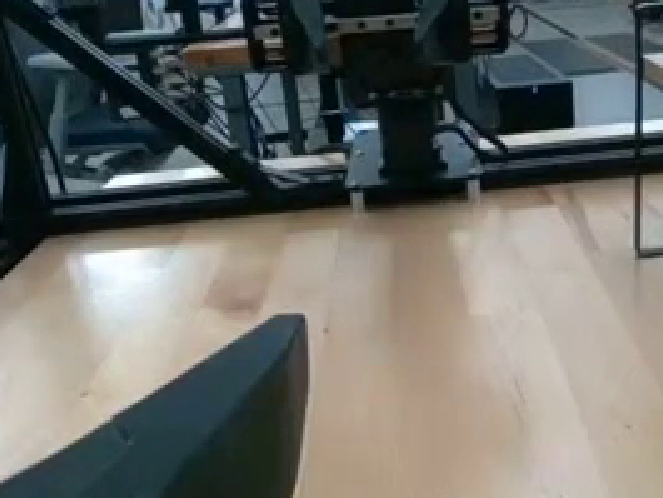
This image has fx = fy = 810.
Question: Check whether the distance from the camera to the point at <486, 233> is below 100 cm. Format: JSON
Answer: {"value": true}

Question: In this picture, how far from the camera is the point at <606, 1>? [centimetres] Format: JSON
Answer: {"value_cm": 470}

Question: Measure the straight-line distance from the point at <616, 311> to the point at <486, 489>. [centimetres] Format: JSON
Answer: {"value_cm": 18}

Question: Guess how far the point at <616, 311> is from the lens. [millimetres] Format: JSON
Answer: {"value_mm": 491}

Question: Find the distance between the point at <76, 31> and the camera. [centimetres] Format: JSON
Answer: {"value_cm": 73}

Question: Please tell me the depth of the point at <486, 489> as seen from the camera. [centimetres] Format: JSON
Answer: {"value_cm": 36}

